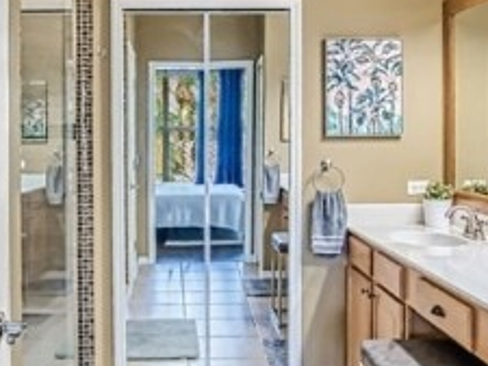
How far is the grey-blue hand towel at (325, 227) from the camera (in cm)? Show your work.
Endpoints: (327, 188), (327, 259)
Physical size: about 36.6 cm
Size in pixels = 259 - 188 = 71 px
Focal length: about 800 px
Depth = focal length * physical size / size in pixels = 800 * 36.6 / 71 = 412.4 cm
